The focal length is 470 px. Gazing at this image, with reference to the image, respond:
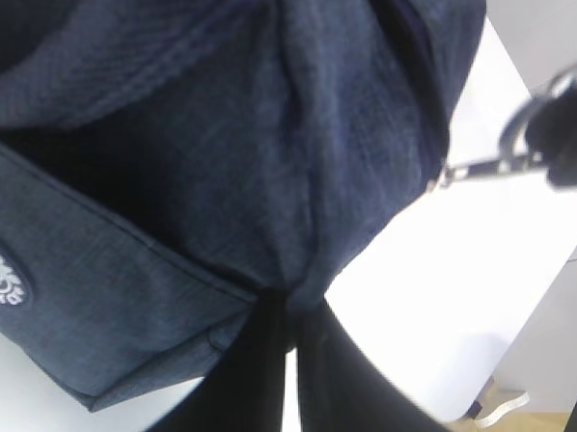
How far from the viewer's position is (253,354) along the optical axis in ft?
0.28

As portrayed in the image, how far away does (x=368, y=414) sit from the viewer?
2.72 inches

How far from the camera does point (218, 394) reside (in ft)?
0.24

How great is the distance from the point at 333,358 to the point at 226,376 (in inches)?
0.75

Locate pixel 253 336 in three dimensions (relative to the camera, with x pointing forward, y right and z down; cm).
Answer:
(9.3, -0.7, 2.3)

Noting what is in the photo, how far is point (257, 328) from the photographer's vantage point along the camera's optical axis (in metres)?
0.10

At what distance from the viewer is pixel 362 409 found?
70mm

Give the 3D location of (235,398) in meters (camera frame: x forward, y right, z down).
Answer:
(0.073, -0.008, 0.028)

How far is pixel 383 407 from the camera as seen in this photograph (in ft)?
0.23

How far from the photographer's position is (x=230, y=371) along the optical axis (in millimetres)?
81

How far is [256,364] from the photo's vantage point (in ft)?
0.27

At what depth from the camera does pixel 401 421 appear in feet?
0.22

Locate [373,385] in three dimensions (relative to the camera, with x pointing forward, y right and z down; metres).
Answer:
(0.078, 0.014, 0.027)
